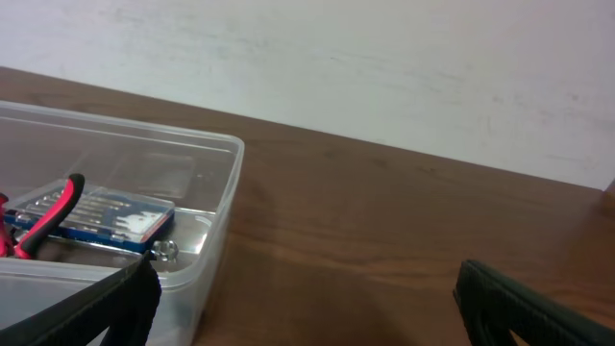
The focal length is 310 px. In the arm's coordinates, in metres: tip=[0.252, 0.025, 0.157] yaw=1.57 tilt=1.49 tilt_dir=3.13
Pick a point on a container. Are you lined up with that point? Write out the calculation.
Container: pixel (165, 162)
Spot straight below the gripper: below the image
Offset right in the image ≈ -0.141 m
Offset up in the image ≈ 0.236 m
Image right, in the arm's axes = (cos(yaw), sin(yaw)) = (cos(1.57), sin(1.57)) = (0.001, 1.000)
Image up, in the arm's axes = (-sin(yaw), cos(yaw)) = (-1.000, 0.001)
Move = offset right * image right + offset up * image up = -0.141 * (0.001, 1.000) + 0.236 * (-1.000, 0.001) = (-0.236, -0.141) m
Goal = tip + move = (0.252, 0.025) + (-0.236, -0.141) = (0.016, -0.116) m
Length of the move = sqrt((-0.236)^2 + (-0.141)^2) = 0.275 m
Lined up (within 0.02 m)? 0.275 >= 0.02, so no
